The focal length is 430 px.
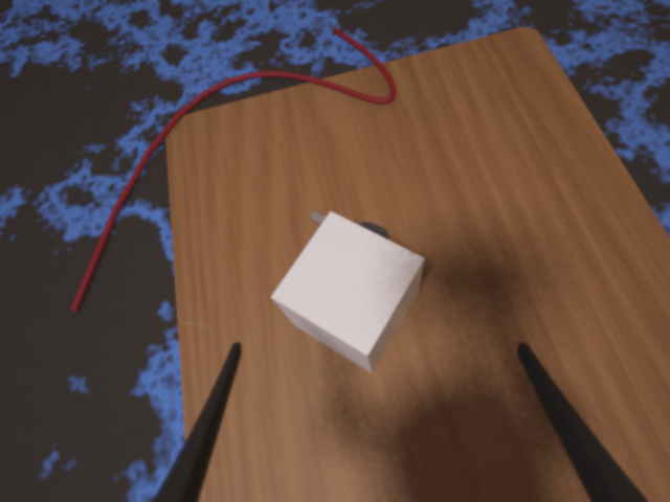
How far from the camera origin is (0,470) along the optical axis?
8.80 inches

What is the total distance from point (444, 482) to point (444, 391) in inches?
1.59

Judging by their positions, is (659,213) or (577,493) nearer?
(577,493)

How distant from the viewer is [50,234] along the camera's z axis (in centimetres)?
28.2

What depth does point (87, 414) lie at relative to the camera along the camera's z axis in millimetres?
230

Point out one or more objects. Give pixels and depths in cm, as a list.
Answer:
- cube [351,290]: 18.8 cm

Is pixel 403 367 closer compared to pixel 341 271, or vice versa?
pixel 341 271

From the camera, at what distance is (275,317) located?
0.786ft

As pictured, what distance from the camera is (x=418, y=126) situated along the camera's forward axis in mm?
282

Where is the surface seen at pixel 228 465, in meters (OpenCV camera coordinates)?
(-0.053, 0.106, 0.211)

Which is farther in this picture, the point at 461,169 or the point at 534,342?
the point at 461,169

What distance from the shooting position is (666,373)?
0.672ft

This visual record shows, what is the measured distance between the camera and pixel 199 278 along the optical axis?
0.837 feet

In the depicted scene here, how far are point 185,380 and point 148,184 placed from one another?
13.7 centimetres

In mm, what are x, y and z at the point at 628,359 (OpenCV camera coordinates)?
(144, 53, 209)

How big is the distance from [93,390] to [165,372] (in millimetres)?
41

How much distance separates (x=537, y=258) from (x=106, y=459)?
0.827 feet

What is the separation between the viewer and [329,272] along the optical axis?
193 millimetres
